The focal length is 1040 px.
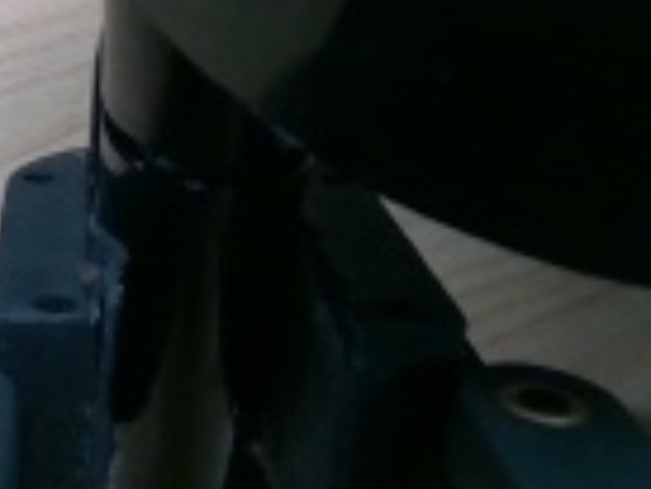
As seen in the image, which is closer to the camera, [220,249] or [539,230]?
[539,230]

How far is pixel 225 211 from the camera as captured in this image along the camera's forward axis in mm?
85

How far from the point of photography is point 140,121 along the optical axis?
0.08 m

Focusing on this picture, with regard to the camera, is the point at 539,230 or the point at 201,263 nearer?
the point at 539,230

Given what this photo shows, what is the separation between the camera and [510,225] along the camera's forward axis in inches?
2.40

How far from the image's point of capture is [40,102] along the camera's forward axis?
7.67 inches

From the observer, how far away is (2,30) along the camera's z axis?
20.8 centimetres

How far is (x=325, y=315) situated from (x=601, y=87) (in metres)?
0.04

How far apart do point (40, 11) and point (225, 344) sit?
14.7 centimetres

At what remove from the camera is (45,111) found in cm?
19.3

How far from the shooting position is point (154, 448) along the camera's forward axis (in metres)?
0.09

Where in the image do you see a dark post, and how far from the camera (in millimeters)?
(163, 325), 89 millimeters

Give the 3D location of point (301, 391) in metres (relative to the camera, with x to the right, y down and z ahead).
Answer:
(-0.002, 0.012, 0.090)

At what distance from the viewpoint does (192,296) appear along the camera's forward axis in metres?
0.09

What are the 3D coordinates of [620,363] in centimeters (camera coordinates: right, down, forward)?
(4.3, 1.8, 17.3)
